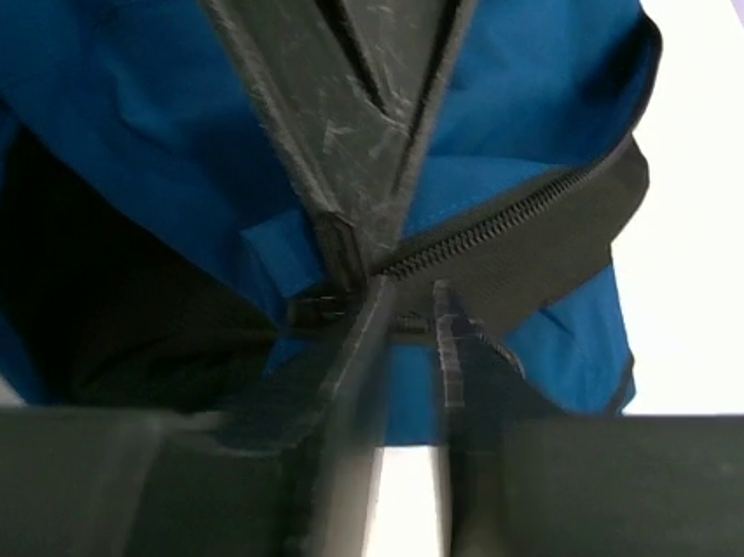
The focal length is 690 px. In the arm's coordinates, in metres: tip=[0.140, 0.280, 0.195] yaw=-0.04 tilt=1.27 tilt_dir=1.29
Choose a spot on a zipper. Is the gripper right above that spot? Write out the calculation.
Zipper: at (489, 220)
Spot straight below the gripper: (243, 339)
Error right in the image ≈ 0.025 m
Error up in the image ≈ 0.022 m
Image right, in the arm's axes = (cos(yaw), sin(yaw)) = (cos(-0.04), sin(-0.04)) = (0.999, -0.040)
Image up, in the arm's axes = (-sin(yaw), cos(yaw)) = (0.040, 0.999)
Move = error right · image right + error up · image up = 0.025 · (0.999, -0.040) + 0.022 · (0.040, 0.999) = (0.026, 0.021) m
New position = tip + move = (0.140, 0.280) + (0.026, 0.021) = (0.166, 0.301) m
Length of the move = √(0.026² + 0.021²) = 0.033 m
Lined up (within 0.02 m)? 0.033 ≥ 0.02, so no
